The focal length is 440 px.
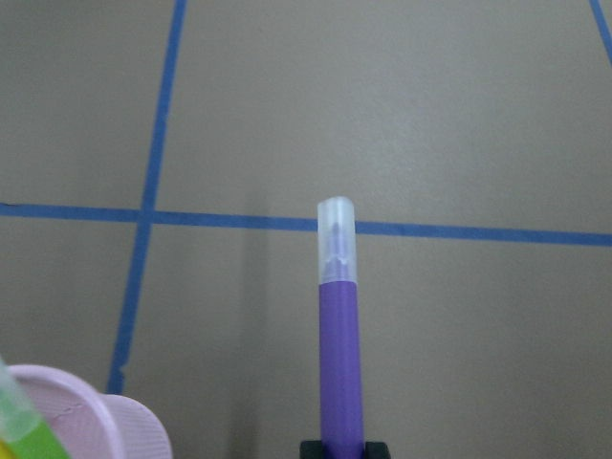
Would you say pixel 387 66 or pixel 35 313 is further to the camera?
pixel 387 66

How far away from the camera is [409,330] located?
30.9cm

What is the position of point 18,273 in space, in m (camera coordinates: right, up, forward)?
(-0.204, -0.032, 0.312)

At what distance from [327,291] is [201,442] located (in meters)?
0.169

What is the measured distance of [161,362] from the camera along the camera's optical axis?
29.3 centimetres

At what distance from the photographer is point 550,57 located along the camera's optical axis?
40.3cm

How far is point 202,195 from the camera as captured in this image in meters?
0.337

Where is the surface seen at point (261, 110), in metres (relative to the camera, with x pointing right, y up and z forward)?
(-0.037, 0.098, 0.367)

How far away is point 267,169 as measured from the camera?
347 millimetres

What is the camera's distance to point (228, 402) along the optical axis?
0.286 meters

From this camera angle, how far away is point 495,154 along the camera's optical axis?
36.3cm

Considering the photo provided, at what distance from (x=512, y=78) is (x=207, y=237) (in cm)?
30.0

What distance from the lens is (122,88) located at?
14.50 inches

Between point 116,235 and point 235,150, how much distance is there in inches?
4.36

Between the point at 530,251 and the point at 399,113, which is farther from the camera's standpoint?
the point at 399,113

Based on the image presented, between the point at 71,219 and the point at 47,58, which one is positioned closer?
the point at 71,219

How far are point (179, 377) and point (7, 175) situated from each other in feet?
0.678

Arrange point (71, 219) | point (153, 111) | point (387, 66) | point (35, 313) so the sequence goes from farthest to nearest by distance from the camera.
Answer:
point (387, 66) → point (153, 111) → point (71, 219) → point (35, 313)

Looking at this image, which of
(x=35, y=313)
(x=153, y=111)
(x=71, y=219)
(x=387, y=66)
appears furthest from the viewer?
(x=387, y=66)

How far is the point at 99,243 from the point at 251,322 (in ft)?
0.413

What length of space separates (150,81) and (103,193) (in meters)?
0.107

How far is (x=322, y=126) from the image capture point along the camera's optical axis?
1.194 ft

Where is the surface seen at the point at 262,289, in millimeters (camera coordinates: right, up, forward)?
(-31, -44, 314)
